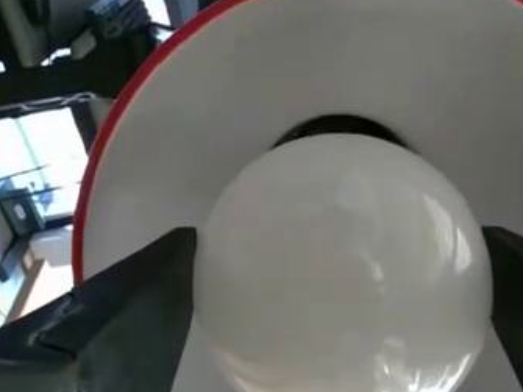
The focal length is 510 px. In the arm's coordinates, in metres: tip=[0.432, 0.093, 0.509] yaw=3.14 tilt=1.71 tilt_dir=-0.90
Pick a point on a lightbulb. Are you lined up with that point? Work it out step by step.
Lightbulb: pixel (339, 280)
Going straight down, the gripper lands at: (342, 246)
Offset right in the image ≈ 0.008 m
Offset up in the image ≈ -0.019 m
Image right, in the arm's axes = (cos(yaw), sin(yaw)) = (cos(3.14), sin(3.14)) = (-1.000, 0.002)
Image up, in the arm's axes = (-sin(yaw), cos(yaw)) = (-0.002, -1.000)
Move = offset right × image right + offset up × image up = 0.008 × (-1.000, 0.002) + (-0.019) × (-0.002, -1.000) = (-0.008, 0.019) m
New position = tip + move = (0.432, 0.093) + (-0.008, 0.019) = (0.424, 0.112) m
Distance to move = √((-0.008)² + 0.019²) = 0.021 m
Lined up (within 0.02 m)? 0.021 ≥ 0.02, so no
